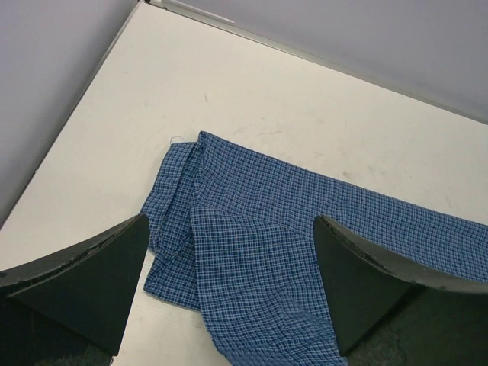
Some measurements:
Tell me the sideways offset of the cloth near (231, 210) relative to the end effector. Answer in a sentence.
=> The side offset from the fingertips to the cloth near (231, 210) works out to 0.015 metres left.
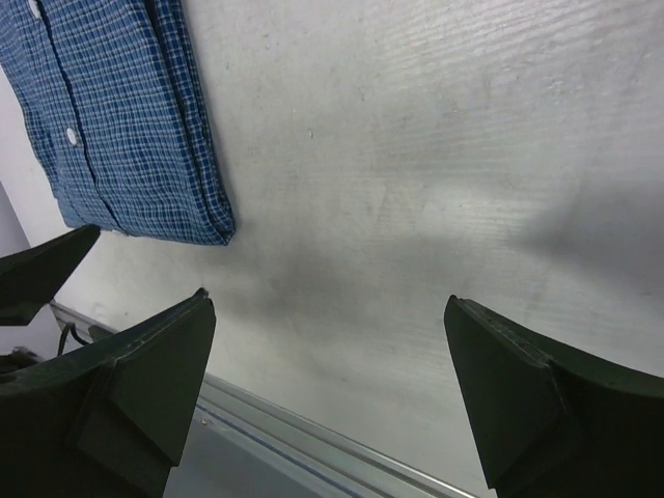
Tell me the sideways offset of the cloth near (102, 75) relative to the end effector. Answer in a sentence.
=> The side offset from the fingertips to the cloth near (102, 75) works out to 0.150 metres left.
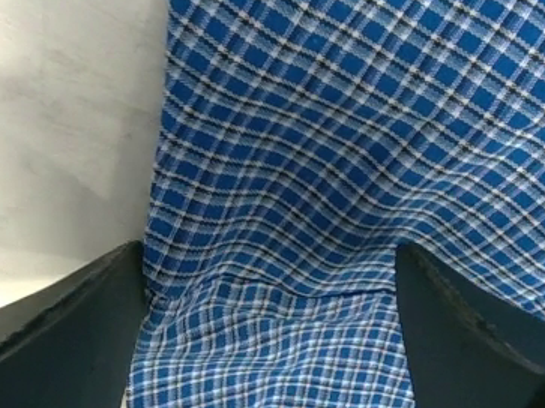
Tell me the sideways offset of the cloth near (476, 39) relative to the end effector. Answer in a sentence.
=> The side offset from the fingertips to the cloth near (476, 39) works out to 0.043 metres right.
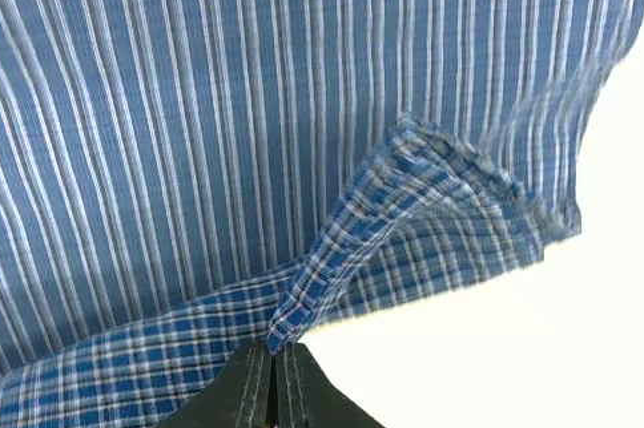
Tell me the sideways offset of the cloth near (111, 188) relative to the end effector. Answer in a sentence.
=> The side offset from the fingertips to the cloth near (111, 188) works out to 0.045 metres left.
